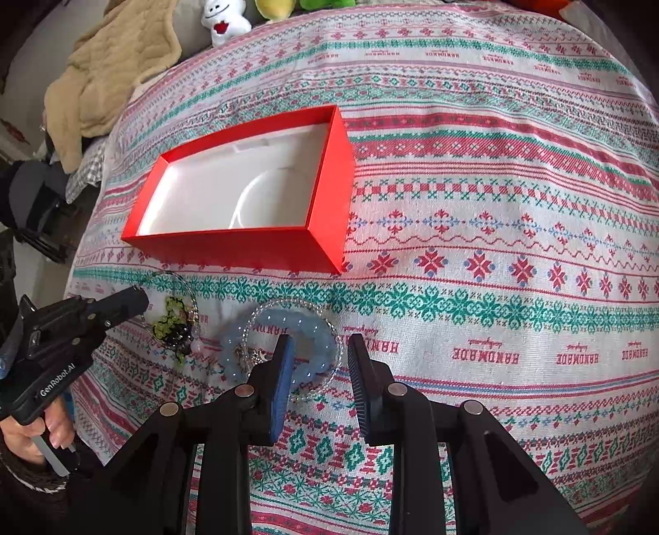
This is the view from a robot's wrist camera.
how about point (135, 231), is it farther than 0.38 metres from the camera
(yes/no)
no
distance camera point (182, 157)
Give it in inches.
7.5 inches
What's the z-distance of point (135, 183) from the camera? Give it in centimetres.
29.0 centimetres
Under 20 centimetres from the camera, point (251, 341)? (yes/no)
yes
